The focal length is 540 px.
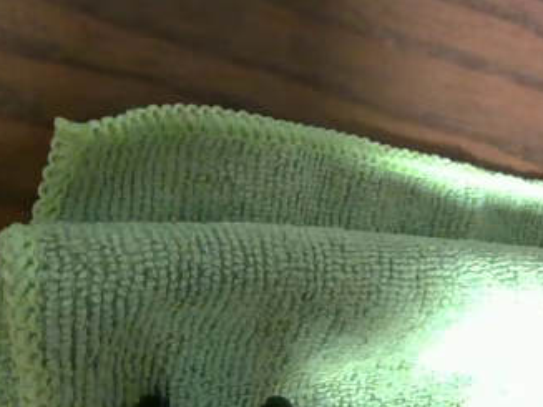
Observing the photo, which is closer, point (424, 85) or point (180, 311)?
point (180, 311)

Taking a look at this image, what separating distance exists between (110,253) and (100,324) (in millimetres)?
11

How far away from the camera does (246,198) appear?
4.02 inches

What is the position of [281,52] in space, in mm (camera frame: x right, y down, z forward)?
(2, -30, 109)

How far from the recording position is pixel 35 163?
8.9 cm

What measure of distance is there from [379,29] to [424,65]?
0.047 ft

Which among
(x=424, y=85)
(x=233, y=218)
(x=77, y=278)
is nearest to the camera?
(x=77, y=278)

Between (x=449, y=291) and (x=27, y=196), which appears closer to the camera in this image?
(x=27, y=196)

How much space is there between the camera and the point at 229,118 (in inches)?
3.89

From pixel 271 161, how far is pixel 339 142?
0.016 metres

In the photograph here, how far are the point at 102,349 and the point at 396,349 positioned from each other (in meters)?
0.059

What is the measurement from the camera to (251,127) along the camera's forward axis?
0.101m

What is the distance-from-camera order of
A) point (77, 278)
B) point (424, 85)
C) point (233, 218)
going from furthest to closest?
point (424, 85) > point (233, 218) > point (77, 278)

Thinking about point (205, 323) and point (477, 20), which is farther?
point (477, 20)

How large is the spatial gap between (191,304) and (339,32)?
2.54 inches

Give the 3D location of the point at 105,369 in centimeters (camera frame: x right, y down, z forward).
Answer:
(-2.7, 2.7, 8.3)

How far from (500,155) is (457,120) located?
17mm

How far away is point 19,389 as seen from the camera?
0.081m

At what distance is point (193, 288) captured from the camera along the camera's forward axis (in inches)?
3.41

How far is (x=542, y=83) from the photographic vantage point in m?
0.144

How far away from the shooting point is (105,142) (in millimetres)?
90

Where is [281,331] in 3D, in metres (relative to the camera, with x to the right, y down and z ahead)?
(0.002, 0.023, 0.096)

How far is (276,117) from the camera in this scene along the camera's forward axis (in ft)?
0.361
